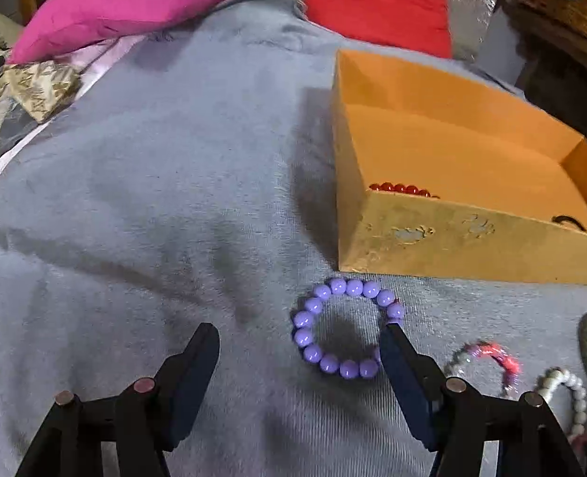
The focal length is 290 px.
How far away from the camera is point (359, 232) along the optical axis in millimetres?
126

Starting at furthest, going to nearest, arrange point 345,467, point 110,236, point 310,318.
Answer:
point 110,236
point 310,318
point 345,467

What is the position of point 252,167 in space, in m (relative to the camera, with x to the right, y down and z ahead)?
(-0.030, -0.053, 0.208)

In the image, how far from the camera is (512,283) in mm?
154

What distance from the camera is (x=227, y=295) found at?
146mm

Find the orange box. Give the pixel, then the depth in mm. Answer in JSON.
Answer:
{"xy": [461, 245], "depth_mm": 127}

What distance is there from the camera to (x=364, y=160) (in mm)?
215

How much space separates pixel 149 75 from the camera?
0.32 metres

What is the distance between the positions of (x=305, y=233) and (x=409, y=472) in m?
0.14

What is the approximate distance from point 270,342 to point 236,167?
131 millimetres

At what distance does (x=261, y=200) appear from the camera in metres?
0.19

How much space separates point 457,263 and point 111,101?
396 millimetres

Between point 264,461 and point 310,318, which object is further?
point 310,318

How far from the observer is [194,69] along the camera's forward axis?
32.7 cm

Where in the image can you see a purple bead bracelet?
[321, 359]

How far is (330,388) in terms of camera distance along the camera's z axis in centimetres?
12.0

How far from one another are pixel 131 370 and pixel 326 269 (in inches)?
4.65

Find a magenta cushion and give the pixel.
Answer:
(132, 5)

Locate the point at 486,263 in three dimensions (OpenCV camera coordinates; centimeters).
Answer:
(11.0, 1.3, 13.9)

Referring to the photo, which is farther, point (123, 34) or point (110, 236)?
point (123, 34)
